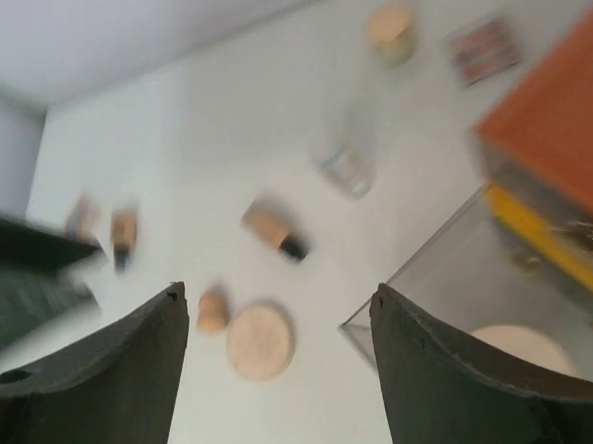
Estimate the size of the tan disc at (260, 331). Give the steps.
Real span ≈ 8.8 cm
Opposite edges: (260, 304), (260, 380)
Span in pixels = 380 − 304 = 76 px
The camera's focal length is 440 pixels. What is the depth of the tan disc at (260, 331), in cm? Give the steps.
Depth = focal length × real span ÷ span in pixels = 440 × 8.8 ÷ 76 = 50.9 cm
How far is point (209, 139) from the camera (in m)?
0.66
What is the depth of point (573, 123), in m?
0.22
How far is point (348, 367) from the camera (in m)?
0.46
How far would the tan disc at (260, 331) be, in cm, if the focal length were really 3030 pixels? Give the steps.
Depth = focal length × real span ÷ span in pixels = 3030 × 8.8 ÷ 76 = 350.8 cm
